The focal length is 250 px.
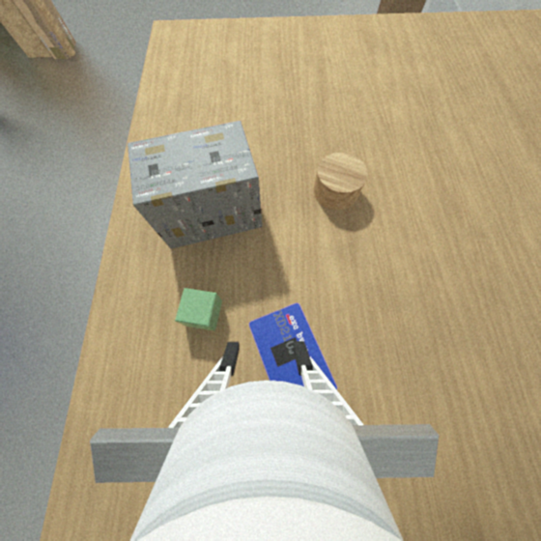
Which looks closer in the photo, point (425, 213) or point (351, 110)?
point (425, 213)

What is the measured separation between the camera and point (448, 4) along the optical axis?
1014 millimetres

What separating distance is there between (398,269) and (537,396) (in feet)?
0.516

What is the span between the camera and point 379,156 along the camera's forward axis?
32.1cm

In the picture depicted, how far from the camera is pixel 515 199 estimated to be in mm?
296

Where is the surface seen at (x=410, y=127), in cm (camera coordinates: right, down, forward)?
(18.8, -19.3, 33.9)

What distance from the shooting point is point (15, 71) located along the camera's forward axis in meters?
1.778

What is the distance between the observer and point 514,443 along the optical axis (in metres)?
0.210

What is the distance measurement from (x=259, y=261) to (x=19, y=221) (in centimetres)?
171.3

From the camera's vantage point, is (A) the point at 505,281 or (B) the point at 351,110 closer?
(A) the point at 505,281

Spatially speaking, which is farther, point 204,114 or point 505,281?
point 204,114

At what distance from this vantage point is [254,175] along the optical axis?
21.0 centimetres

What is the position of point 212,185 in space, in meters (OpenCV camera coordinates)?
(-0.048, -0.070, 0.207)

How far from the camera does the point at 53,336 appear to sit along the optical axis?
1.122 meters

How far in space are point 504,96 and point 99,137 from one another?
75.30 inches

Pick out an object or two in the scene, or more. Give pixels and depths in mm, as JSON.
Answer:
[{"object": "box", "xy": [196, 184], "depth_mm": 207}, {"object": "cylinder", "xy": [339, 181], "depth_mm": 268}, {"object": "cube", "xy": [199, 309], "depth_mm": 221}, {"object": "card", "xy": [278, 344], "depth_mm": 238}]

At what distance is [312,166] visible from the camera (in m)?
0.315

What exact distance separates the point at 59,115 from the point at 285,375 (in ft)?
7.333
